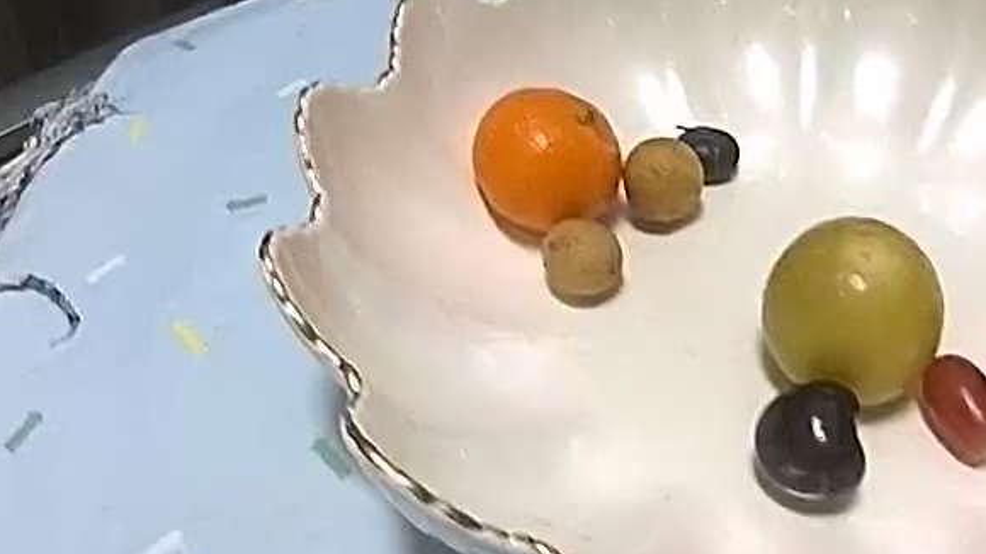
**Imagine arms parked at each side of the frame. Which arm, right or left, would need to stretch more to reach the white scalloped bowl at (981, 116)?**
Left

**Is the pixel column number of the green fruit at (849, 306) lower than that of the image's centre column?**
No

